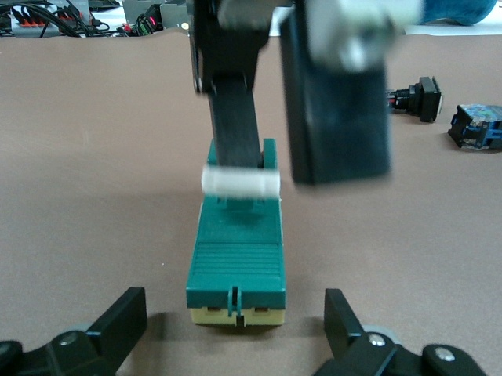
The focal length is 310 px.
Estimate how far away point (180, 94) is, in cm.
38.0
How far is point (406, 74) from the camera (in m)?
0.455
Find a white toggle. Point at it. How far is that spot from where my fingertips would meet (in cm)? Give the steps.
Where the fingertips would meet: pixel (234, 306), depth ≈ 16.4 cm
White toggle: pixel (240, 182), depth ≈ 15.2 cm
Forward = object depth − fingertip depth = 15.2 − 16.4 = -1.2 cm
Right of the fingertips ≈ 0.4 cm
Down from the fingertips ≈ -6.7 cm
Total distance = √(forward² + right² + down²) = √((-1.2)² + 0.4² + (-6.7)²) = 6.8 cm
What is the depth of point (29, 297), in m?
0.158
